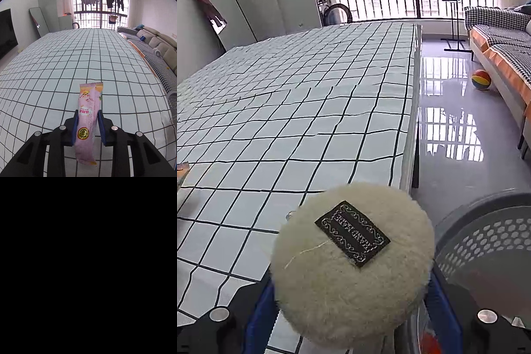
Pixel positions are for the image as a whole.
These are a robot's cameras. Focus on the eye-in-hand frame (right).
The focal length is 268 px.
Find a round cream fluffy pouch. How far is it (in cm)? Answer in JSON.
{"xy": [346, 270], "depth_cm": 8.9}
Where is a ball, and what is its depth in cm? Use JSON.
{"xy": [480, 78], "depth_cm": 182.3}
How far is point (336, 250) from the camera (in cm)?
9.2
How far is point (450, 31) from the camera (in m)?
2.91
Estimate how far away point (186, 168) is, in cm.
23.6
